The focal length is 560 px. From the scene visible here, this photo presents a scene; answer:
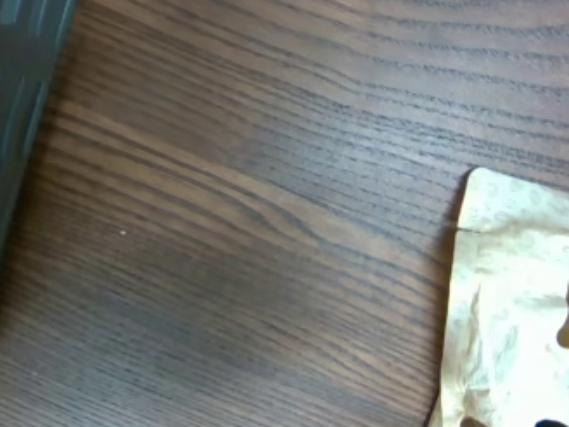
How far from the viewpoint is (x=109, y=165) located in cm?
23.3

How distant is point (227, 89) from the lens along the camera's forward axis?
0.23 metres

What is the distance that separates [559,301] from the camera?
0.797 ft

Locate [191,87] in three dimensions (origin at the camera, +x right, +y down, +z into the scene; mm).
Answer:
(-39, -52, 232)

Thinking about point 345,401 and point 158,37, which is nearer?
point 158,37

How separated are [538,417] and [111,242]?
0.20 meters

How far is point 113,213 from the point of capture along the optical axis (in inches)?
9.27

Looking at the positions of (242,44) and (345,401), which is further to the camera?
(345,401)

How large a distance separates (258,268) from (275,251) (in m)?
0.01

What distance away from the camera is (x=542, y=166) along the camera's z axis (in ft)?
0.80

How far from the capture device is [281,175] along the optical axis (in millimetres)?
238

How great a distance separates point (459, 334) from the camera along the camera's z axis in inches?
9.70

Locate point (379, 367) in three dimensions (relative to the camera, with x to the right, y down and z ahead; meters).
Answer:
(0.041, 0.068, 0.251)

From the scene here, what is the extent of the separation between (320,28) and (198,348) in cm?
14.4

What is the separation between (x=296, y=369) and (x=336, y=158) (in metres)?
0.09

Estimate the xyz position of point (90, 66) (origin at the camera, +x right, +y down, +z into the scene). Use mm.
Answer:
(-80, -61, 228)

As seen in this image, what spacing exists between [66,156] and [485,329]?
7.54 inches

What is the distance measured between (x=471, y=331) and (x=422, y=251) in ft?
0.13

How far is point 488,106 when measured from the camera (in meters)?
0.24

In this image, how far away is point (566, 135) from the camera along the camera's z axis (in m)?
0.24
